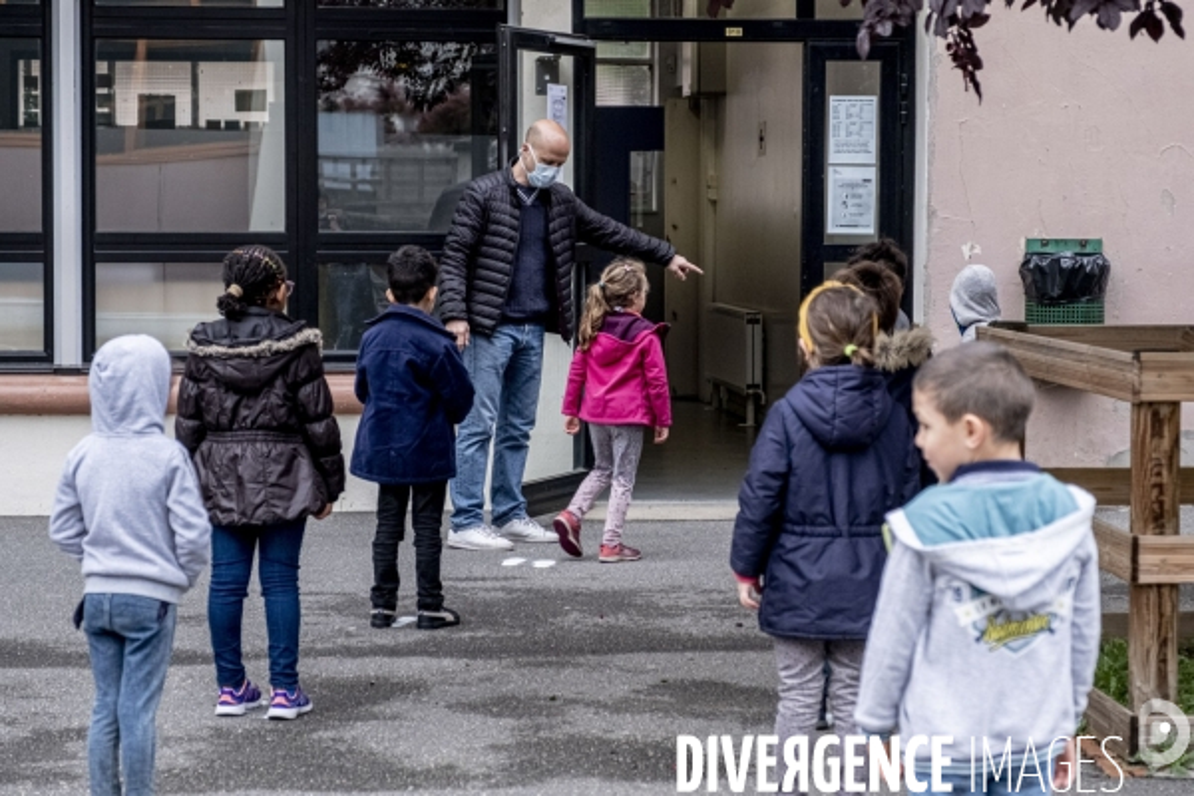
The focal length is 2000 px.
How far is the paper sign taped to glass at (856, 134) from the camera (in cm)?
1084.4
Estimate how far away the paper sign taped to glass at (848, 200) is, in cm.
1089.1
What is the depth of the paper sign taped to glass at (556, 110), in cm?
1045.3
